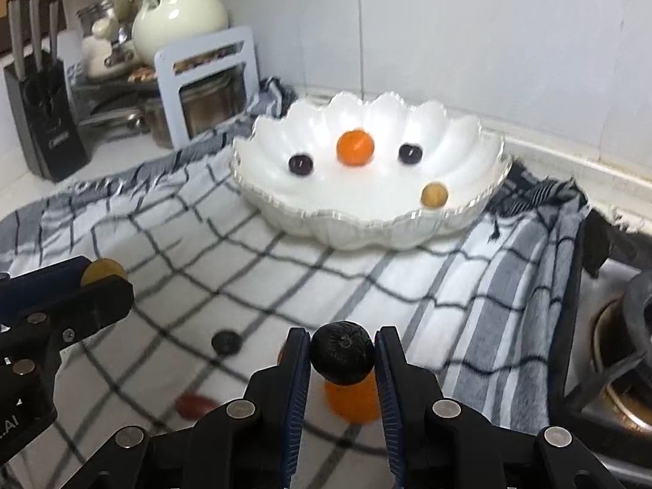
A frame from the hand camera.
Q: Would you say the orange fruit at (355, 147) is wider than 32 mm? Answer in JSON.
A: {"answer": true}
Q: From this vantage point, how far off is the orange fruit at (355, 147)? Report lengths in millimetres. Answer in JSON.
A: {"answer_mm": 426}
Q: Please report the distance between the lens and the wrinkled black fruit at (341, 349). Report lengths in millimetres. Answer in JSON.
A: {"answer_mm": 117}
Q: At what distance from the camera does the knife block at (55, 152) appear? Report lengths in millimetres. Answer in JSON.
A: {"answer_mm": 483}
